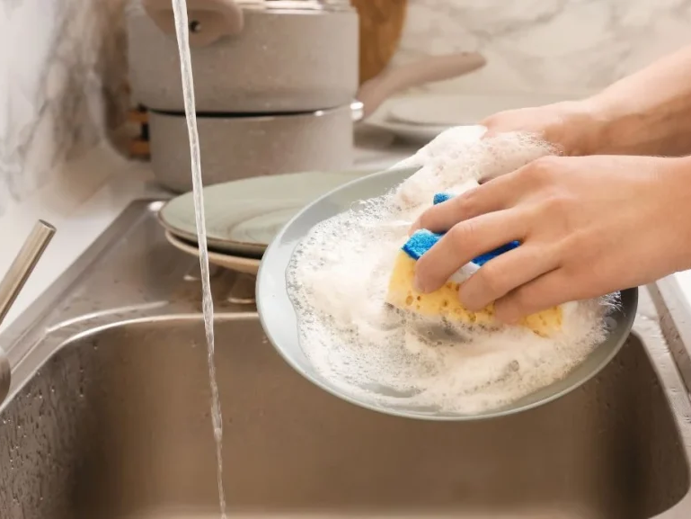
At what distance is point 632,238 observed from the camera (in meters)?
0.46

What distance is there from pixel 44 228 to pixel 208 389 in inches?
12.0

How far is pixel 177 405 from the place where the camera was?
73cm

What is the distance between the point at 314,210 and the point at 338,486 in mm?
240

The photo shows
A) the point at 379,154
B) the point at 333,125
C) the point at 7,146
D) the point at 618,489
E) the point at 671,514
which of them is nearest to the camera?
the point at 671,514

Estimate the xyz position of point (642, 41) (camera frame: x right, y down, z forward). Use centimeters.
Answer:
(50, -37, 144)

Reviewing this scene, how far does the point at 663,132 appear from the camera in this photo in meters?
0.68

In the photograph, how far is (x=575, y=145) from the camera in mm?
663

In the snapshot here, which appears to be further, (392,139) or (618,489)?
(392,139)

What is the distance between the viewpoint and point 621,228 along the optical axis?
18.0 inches

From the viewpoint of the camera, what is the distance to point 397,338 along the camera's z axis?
581 millimetres

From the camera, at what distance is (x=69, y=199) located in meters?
0.96

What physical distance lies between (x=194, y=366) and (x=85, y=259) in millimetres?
171

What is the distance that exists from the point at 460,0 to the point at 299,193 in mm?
759

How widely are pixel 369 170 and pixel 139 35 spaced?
0.29 metres

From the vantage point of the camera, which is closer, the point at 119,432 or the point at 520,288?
the point at 520,288

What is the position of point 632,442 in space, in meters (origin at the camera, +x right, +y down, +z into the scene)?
(0.21, 0.14, 0.63)

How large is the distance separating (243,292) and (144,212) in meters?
0.26

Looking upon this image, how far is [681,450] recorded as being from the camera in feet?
1.65

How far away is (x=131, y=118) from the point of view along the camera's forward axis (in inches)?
45.3

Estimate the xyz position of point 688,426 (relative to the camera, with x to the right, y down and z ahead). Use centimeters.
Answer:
(21, 10, 52)

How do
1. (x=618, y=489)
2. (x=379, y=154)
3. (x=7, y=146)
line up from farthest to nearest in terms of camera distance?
(x=379, y=154), (x=7, y=146), (x=618, y=489)

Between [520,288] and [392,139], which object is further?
[392,139]
